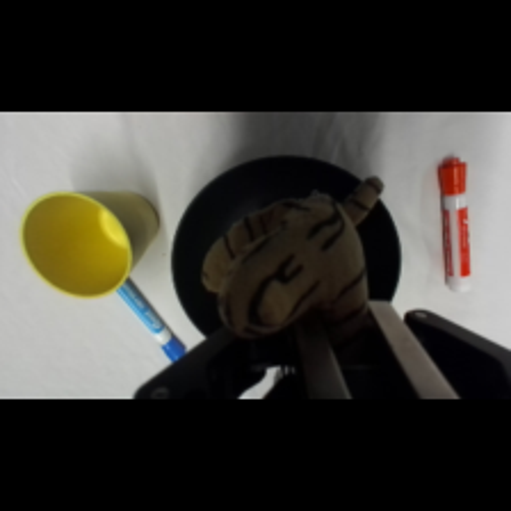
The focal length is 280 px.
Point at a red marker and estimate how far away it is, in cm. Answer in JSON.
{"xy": [455, 222], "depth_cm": 24.3}
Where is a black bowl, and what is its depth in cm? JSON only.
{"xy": [199, 240], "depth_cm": 23.3}
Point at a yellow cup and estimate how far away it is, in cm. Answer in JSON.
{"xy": [74, 242], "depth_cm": 23.6}
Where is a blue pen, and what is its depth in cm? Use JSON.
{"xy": [149, 318], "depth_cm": 28.7}
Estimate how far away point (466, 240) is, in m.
0.25
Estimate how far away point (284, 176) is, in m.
0.23
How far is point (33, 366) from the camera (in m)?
0.33
